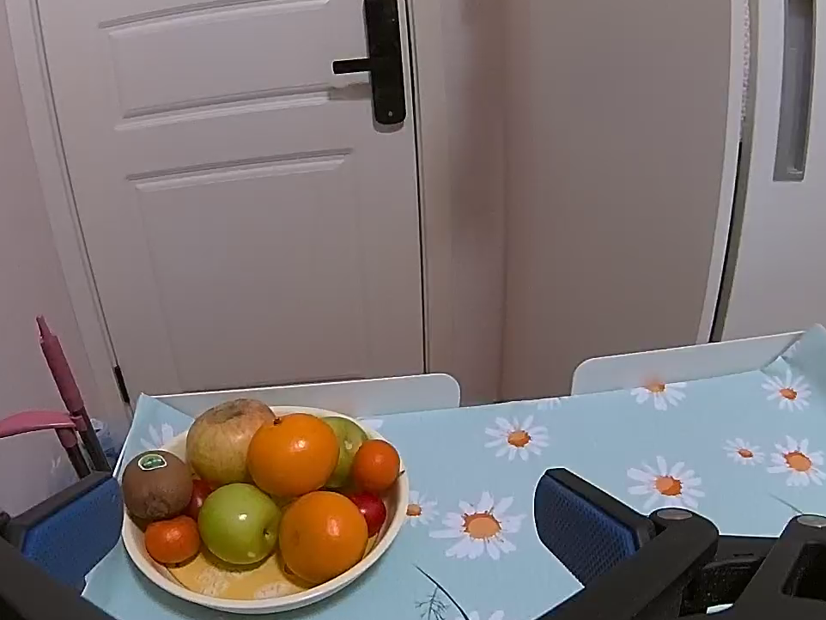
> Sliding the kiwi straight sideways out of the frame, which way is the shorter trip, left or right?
left
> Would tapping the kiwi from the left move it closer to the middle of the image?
yes
